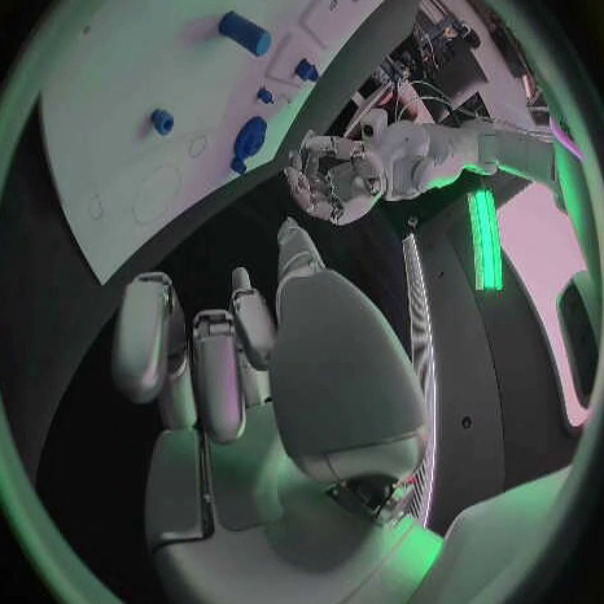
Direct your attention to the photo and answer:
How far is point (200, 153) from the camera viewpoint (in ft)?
0.49

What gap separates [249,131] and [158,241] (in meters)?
0.18

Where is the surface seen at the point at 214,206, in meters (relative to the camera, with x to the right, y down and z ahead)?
(-0.177, -0.156, 0.306)

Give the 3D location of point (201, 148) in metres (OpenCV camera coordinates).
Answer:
(-0.110, -0.137, 0.144)

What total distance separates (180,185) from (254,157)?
0.17 meters

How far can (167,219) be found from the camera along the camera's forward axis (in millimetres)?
174

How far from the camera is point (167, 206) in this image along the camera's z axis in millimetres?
159

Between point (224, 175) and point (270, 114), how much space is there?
0.11 meters

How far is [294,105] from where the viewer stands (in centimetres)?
23.8

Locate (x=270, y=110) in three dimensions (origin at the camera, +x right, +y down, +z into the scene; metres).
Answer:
(-0.044, -0.229, 0.197)

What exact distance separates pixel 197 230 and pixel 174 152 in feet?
0.63

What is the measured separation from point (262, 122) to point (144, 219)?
0.19 meters

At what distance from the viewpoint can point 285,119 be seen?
25.6 centimetres

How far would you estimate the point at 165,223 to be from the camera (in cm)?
17.3

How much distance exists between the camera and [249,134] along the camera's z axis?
0.611ft

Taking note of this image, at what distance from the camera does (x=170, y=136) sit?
0.10m

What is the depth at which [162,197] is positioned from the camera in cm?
14.1

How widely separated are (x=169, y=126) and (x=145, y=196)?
0.08 meters
